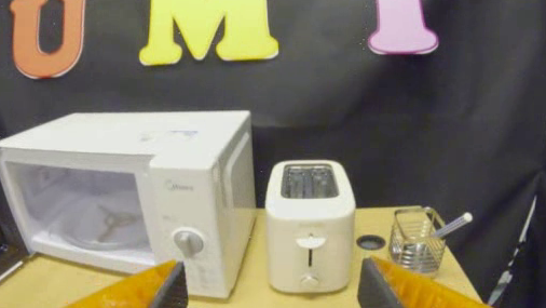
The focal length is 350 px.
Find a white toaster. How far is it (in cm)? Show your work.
Position in the image: (308, 201)
Edge pixels: (265, 226), (353, 226)
Apparent size = 353 - 265 = 88 px
Real size: about 12.0 cm
Distance from the camera = focal length * real size / apparent size = 350 * 12.0 / 88 = 47.7 cm
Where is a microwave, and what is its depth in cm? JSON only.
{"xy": [150, 206], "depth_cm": 46.4}
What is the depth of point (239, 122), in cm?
62.8
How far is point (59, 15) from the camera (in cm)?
84.2
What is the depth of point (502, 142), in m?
0.756
